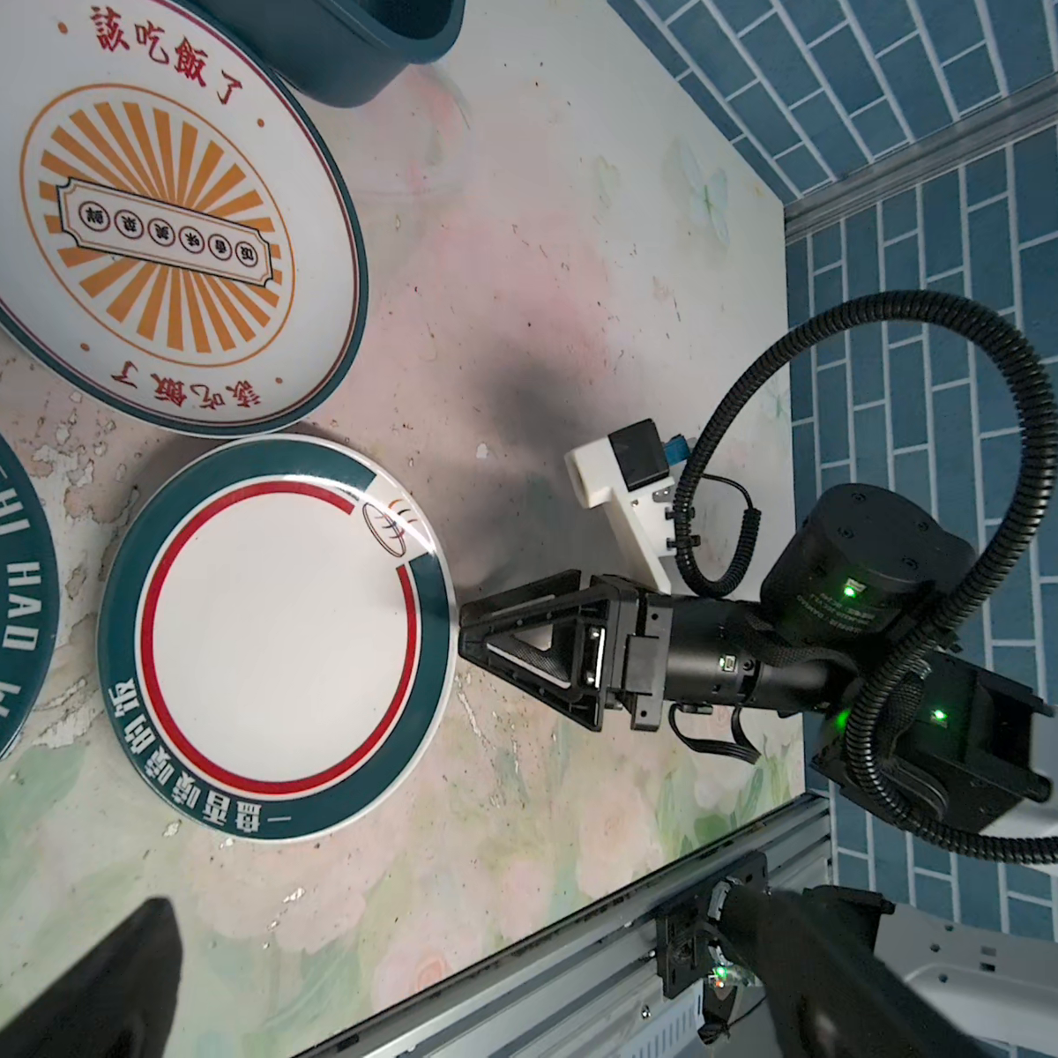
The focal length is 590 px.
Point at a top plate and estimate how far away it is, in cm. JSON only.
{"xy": [134, 196], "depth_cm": 26.1}
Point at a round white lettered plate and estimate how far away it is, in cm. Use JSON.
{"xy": [275, 633], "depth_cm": 29.4}
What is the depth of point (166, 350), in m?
0.266
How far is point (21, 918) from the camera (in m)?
0.225
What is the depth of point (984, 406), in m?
0.678
